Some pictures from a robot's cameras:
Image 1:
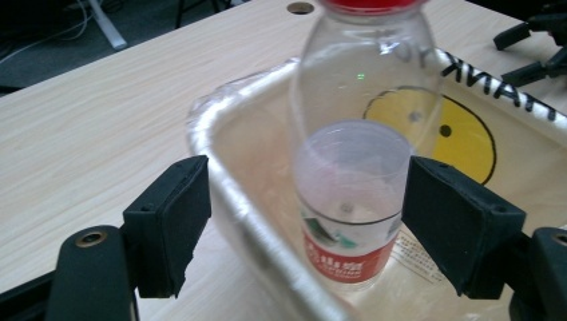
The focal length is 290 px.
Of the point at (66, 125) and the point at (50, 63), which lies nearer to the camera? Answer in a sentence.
Of the point at (66, 125) and the point at (50, 63), the lower depth value goes to the point at (66, 125).

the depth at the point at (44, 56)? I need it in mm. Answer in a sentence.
From where the picture was taken, the point at (44, 56) is about 1517 millimeters away.

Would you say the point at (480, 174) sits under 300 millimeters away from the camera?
yep

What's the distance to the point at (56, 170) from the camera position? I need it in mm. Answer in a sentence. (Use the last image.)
The image puts the point at (56, 170) at a depth of 311 millimeters.

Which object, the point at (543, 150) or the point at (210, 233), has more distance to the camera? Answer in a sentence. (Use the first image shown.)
In terms of distance to the camera, between the point at (543, 150) and the point at (210, 233) the larger belongs to the point at (210, 233).

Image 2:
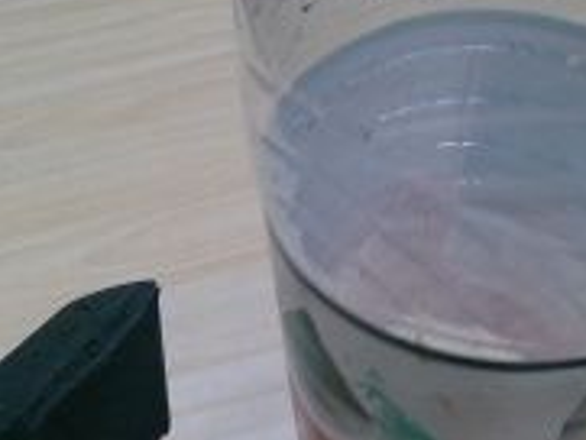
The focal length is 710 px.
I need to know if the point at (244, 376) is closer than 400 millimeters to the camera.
yep

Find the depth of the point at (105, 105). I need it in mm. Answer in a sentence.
The point at (105, 105) has a depth from the camera of 304 millimeters.

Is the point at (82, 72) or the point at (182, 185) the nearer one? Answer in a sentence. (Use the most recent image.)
Looking at the point at (82, 72) and the point at (182, 185), the camera sits closer to the point at (182, 185).

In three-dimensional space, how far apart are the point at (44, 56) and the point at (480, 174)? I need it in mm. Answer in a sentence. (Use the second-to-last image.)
The vector from the point at (44, 56) to the point at (480, 174) has a length of 2001 millimeters.

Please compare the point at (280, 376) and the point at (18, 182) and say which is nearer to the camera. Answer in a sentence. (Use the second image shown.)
Depth-wise, of the point at (280, 376) and the point at (18, 182), the nearer is the point at (280, 376).

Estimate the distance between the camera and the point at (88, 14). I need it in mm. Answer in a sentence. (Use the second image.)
Seen from the camera, the point at (88, 14) lies at a depth of 346 millimeters.

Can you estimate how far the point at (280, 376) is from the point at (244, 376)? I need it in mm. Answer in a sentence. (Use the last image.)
A straight line from the point at (244, 376) to the point at (280, 376) would be 11 millimeters long.

